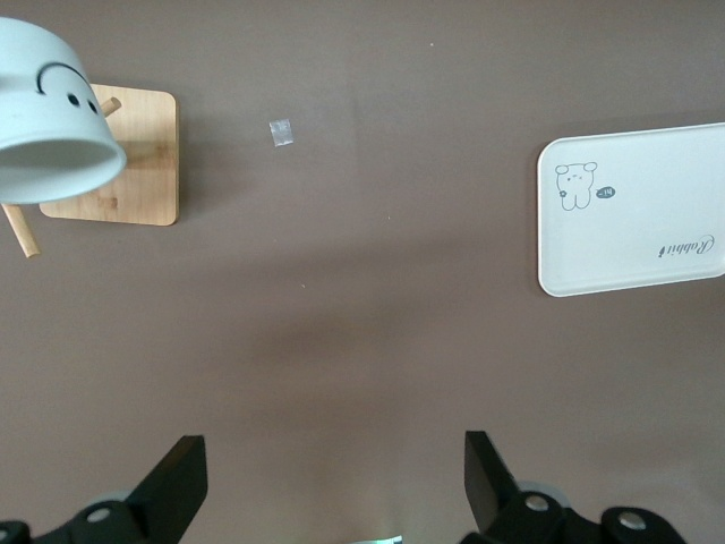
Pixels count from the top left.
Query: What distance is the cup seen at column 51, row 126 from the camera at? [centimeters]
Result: 24.6 cm
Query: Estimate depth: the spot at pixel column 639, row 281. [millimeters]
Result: 643 mm
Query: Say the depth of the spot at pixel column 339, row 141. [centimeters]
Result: 56.0 cm
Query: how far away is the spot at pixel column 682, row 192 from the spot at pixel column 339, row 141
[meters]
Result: 0.489 m
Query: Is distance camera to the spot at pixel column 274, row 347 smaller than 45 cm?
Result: no
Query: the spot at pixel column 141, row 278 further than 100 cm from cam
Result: no
